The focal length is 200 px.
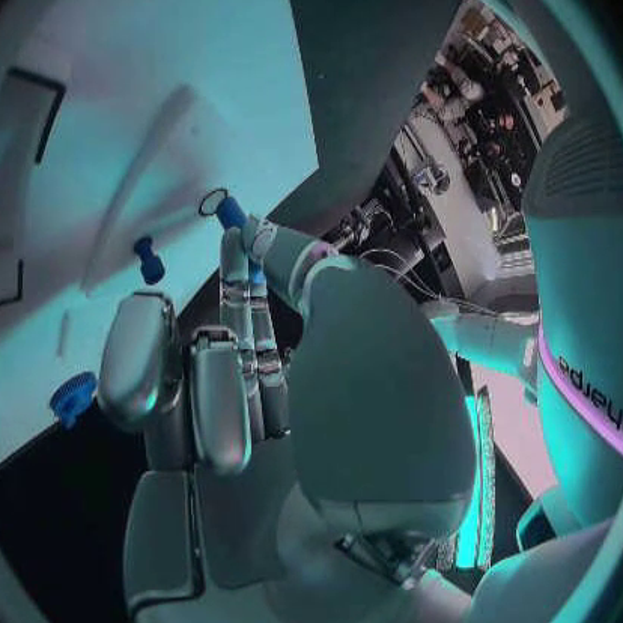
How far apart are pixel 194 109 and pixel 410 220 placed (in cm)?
59.2

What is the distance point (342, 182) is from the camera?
314 mm

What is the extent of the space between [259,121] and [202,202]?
0.173ft

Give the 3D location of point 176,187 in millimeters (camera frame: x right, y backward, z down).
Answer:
(-68, -83, -52)

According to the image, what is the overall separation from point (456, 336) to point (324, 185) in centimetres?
39.5

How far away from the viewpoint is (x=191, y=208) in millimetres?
104

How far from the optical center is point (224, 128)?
0.267 feet

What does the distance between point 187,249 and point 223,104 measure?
0.096m

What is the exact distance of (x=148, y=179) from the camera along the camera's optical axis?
2.56 inches

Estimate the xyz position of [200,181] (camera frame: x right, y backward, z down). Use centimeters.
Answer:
(-6.1, -9.4, -5.9)

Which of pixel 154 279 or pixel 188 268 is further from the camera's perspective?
pixel 188 268

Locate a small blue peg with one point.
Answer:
(230, 211)

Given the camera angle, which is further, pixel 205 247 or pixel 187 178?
pixel 205 247

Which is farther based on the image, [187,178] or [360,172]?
[360,172]

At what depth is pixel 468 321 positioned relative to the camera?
1.273 feet

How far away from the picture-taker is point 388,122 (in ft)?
0.706

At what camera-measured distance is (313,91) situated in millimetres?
104

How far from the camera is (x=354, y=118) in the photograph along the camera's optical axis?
163mm
